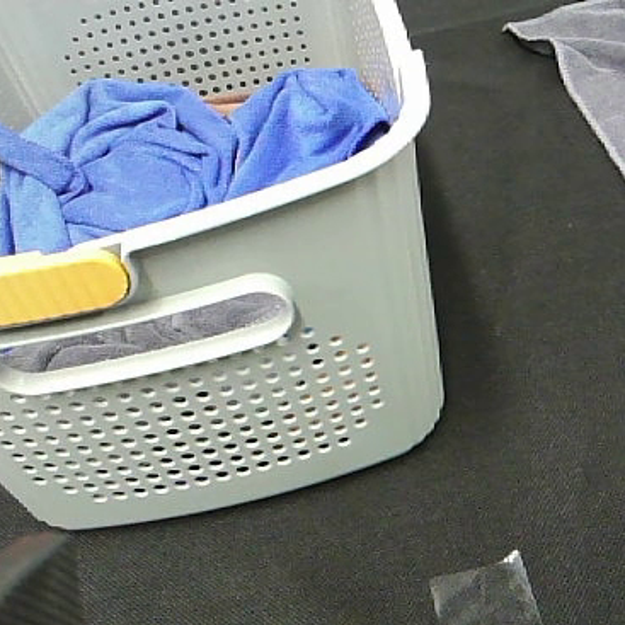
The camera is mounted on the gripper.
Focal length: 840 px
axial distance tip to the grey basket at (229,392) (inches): 9.6
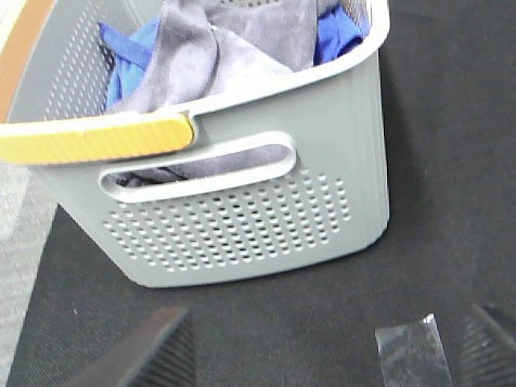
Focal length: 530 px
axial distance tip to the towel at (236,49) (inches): 16.2
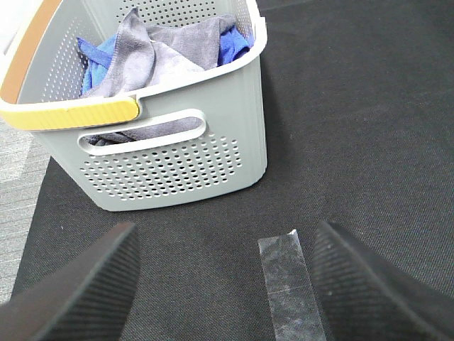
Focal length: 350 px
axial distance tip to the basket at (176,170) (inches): 10.0
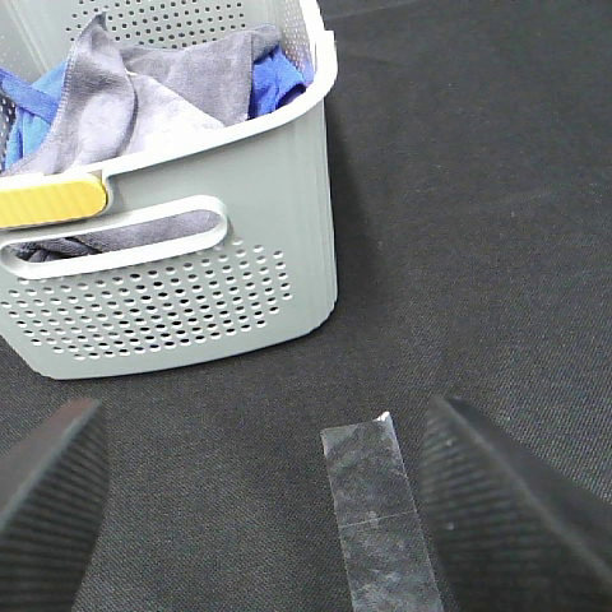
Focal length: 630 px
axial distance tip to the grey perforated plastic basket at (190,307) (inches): 10.1
